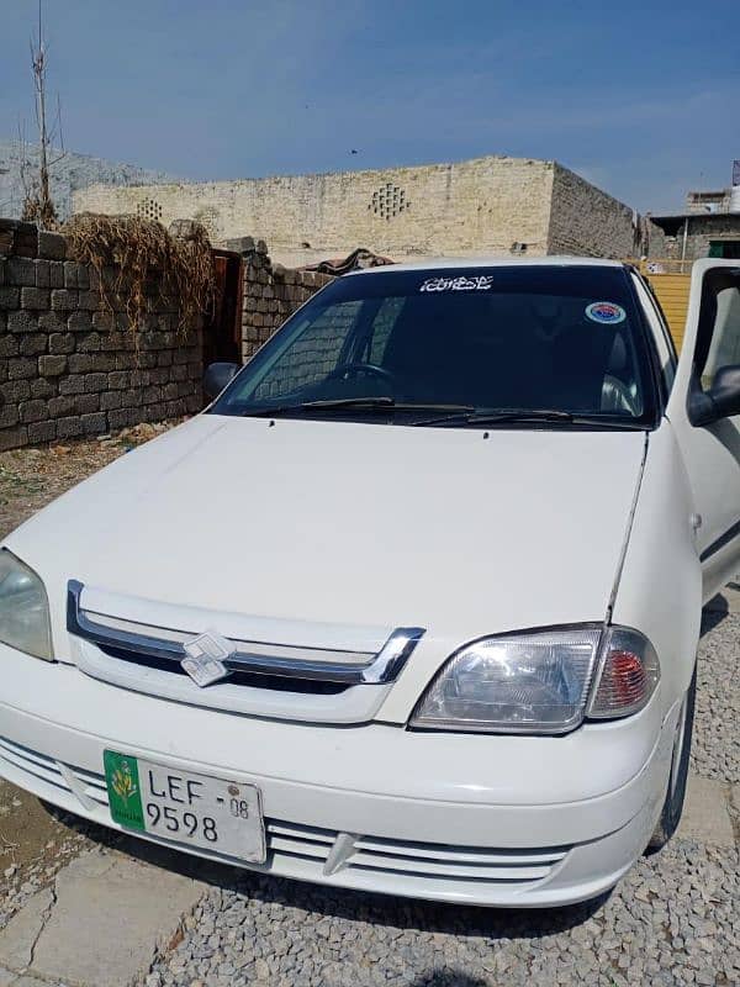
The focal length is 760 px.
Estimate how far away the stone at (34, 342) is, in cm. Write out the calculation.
Opposite edges: (14, 341), (49, 341)
Real size ≈ 29.4 cm
Apparent size = 49 - 14 = 35 px
Distance = focal length * real size / apparent size = 760 * 29.4 / 35 = 638.4 cm
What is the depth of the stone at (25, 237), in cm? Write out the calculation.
Opposite edges: (25, 221), (25, 257)
Real size ≈ 29.4 cm
Apparent size = 257 - 221 = 36 px
Distance = focal length * real size / apparent size = 760 * 29.4 / 36 = 620.7 cm
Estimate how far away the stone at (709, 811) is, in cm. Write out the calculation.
Opposite edges: (705, 778), (706, 844)
Real size ≈ 19.8 cm
Apparent size = sqrt((706 - 705)^2 + (844 - 778)^2) = 66 px
Distance = focal length * real size / apparent size = 760 * 19.8 / 66 = 228.0 cm
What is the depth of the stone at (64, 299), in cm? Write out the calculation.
Opposite edges: (48, 302), (79, 302)
Real size ≈ 26.6 cm
Apparent size = 79 - 48 = 31 px
Distance = focal length * real size / apparent size = 760 * 26.6 / 31 = 652.1 cm
